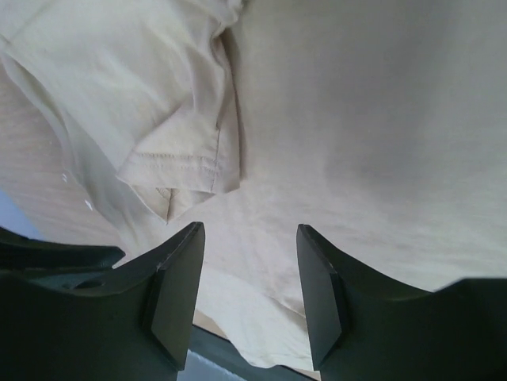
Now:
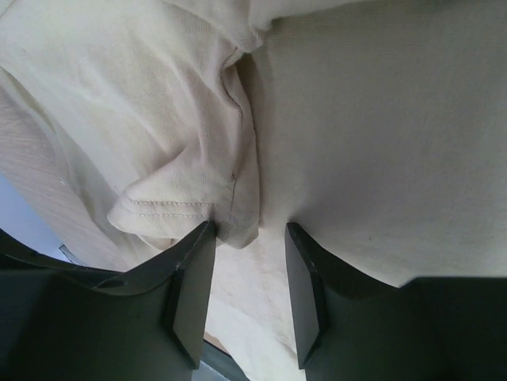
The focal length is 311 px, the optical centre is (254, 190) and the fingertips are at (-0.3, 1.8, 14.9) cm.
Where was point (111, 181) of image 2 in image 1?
[114, 161]
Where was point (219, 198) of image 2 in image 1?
[206, 149]
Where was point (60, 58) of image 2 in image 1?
[78, 51]
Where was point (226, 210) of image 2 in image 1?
[213, 160]
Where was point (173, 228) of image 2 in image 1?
[169, 177]
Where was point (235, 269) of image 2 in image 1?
[225, 229]
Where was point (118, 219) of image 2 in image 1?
[124, 173]
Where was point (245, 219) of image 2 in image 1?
[228, 165]
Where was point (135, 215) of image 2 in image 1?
[139, 166]
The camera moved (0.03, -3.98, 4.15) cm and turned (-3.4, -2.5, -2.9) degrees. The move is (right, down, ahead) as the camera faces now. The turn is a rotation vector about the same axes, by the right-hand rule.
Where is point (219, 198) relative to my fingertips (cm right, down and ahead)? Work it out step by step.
In image 1: (206, 149)
Lens distortion: small
With the camera's turn undone = (206, 149) rotated by (3.4, 2.5, 2.9) degrees = (222, 128)
Parallax in y = 128 - 198 = -70 px
Pixels from centre = 128 - 190 = -62 px
Depth = (focal length · move down - pixels from centre · move ahead) / parallax = (311 · (-3.98) - (-62) · 4.15) / (-70) = (-1237.78 - (-257.3)) / (-70) = -980.48 / (-70) = 14.0 cm
Right of the camera = (x - centre x) · depth / focal length = (219 - 254) · 14.0 / 311 = -1.6 cm
Down from the camera = (y - centre y) · depth / focal length = (198 - 190) · 14.0 / 311 = 0.4 cm
From the fingertips = (right, down, depth) - fingertips = (-1.6, 0.4, 14.0) - (-0.3, 1.8, 14.9) = (-1.3, -1.4, -0.9) cm
Between the fingers? maybe
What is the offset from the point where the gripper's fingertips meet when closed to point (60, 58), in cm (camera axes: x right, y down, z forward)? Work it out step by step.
In image 1: (78, 51)
Lens distortion: small
With the camera's turn undone = (78, 51) rotated by (3.4, 2.5, 2.9) degrees = (98, 23)
Parallax in x = 98 - 60 = 38 px
Pixels from centre = 98 - 254 = -156 px
Depth = (focal length · move right - pixels from centre · move ahead) / parallax = (311 · 0.03 - (-156) · 4.15) / 38 = (9.33 - (-647.4)) / 38 = 656.73 / 38 = 17.3 cm
Right of the camera = (x - centre x) · depth / focal length = (60 - 254) · 17.3 / 311 = -10.8 cm
Down from the camera = (y - centre y) · depth / focal length = (58 - 190) · 17.3 / 311 = -7.3 cm
From the fingertips = (right, down, depth) - fingertips = (-10.8, -7.3, 17.3) - (-0.3, 1.8, 14.9) = (-10.5, -9.1, 2.4) cm
Between the fingers? no
